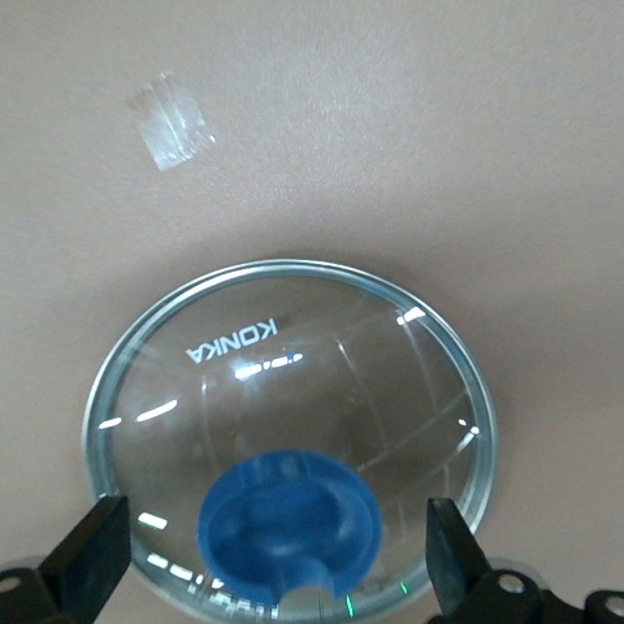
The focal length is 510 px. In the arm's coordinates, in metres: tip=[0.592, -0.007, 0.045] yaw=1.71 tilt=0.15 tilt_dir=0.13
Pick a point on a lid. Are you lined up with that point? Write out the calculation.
Lid: pixel (282, 377)
Going straight down, the gripper lands at: (283, 478)
Gap right in the picture ≈ -0.002 m
Gap up in the picture ≈ 0.024 m
Picture right, in the arm's axes = (cos(yaw), sin(yaw)) = (cos(1.71), sin(1.71)) = (-0.139, 0.990)
Picture up, in the arm's axes = (-sin(yaw), cos(yaw)) = (-0.990, -0.139)
Move = gap right × picture right + gap up × picture up = -0.002 × (-0.139, 0.990) + 0.024 × (-0.990, -0.139) = (-0.023, -0.005) m
New position = tip + move = (0.592, -0.007) + (-0.023, -0.005) = (0.569, -0.012) m
Distance to move = √((-0.023)² + (-0.005)²) = 0.024 m
Lined up (within 0.02 m)? 0.024 ≥ 0.02, so no
